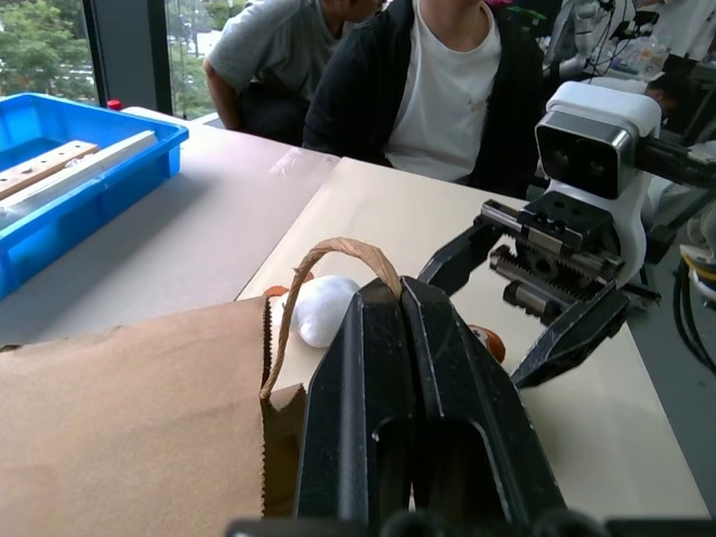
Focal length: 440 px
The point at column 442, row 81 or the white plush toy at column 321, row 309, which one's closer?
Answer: white plush toy at column 321, row 309
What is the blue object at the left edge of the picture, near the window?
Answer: A plastic bin
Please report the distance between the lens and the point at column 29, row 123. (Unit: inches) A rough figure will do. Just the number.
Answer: 24
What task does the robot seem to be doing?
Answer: Handling a paper bag by its handle
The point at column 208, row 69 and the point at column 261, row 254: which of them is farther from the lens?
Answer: point at column 208, row 69
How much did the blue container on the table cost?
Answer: The photo doesn't show its price, so I can't tell.
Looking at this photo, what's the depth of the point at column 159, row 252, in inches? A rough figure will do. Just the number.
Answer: 18
